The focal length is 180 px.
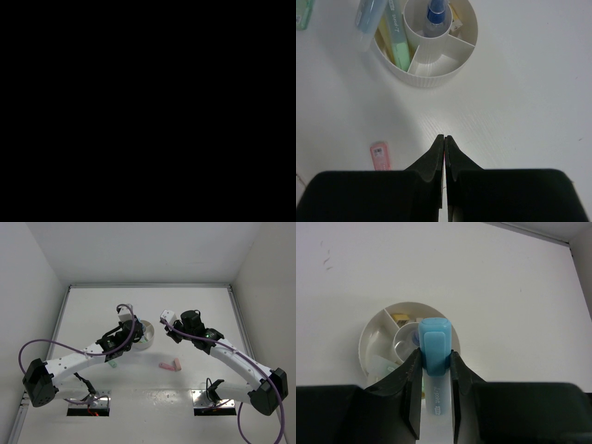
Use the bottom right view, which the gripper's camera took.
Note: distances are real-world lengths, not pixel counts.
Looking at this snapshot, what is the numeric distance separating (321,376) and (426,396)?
8.76 inches

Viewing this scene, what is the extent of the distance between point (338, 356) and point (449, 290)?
265mm

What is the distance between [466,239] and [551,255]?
0.329 meters

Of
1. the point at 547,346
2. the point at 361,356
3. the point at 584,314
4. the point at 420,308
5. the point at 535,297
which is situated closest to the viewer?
the point at 361,356

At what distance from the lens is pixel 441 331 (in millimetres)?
129

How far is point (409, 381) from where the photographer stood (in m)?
0.085

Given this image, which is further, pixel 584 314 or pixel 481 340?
pixel 584 314

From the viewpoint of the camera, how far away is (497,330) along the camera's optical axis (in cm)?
44.1

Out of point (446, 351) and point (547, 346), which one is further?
point (547, 346)

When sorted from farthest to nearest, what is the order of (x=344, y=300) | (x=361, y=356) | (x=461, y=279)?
(x=461, y=279) → (x=344, y=300) → (x=361, y=356)

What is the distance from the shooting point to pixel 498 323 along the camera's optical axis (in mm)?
447

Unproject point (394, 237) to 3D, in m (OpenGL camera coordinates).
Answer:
(-0.119, 0.223, -0.418)

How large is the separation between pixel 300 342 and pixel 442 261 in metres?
0.336

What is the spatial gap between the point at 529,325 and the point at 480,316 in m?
0.151

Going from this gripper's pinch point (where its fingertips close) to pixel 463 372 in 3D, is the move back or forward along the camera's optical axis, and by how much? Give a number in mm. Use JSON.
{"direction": "back", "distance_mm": 52}

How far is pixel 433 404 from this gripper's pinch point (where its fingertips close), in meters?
0.050

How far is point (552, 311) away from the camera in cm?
53.1

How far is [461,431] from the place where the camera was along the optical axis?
70 millimetres

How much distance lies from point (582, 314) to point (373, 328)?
2.067 feet

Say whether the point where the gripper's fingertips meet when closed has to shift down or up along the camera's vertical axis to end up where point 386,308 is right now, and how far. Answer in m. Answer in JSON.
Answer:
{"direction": "up", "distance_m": 0.056}

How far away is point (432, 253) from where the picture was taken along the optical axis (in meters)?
0.441

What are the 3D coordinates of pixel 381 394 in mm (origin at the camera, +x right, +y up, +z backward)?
(-22, -21, -63)

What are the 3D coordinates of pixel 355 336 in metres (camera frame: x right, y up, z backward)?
(-0.164, -0.007, -0.327)

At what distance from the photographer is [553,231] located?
66.8cm

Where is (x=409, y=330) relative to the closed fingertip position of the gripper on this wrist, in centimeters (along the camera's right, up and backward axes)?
(-4.4, 2.2, -10.3)

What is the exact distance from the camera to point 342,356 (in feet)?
1.018

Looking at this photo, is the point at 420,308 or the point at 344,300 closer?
the point at 420,308
